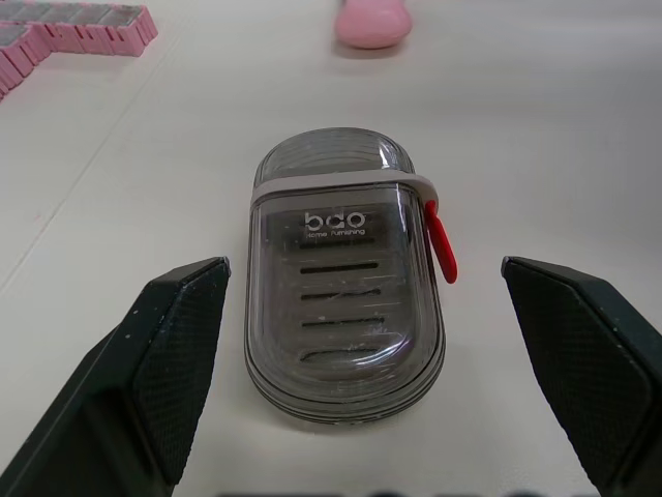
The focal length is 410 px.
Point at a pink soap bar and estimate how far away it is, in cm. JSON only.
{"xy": [366, 23], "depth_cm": 24.6}
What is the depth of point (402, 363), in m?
0.121
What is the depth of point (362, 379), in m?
0.120
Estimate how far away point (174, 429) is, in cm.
6.8
